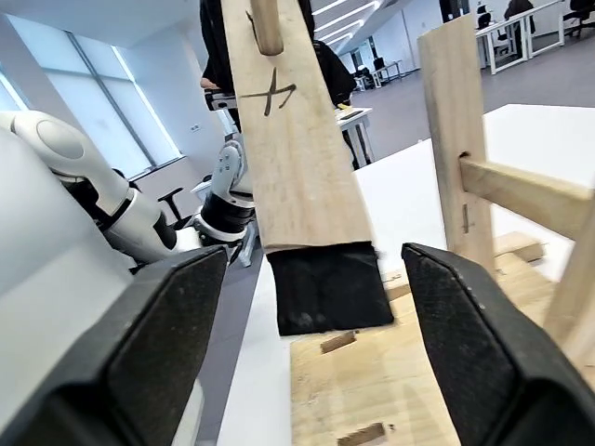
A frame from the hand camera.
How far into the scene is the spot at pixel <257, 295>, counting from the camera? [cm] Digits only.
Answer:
44
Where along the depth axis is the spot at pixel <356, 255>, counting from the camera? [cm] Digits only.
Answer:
10
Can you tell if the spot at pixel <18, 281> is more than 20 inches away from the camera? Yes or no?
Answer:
No.
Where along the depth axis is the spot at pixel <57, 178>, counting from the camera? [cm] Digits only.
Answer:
27
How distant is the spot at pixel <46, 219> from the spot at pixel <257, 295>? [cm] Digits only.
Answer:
27
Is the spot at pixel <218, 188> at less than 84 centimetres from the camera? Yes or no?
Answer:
Yes.
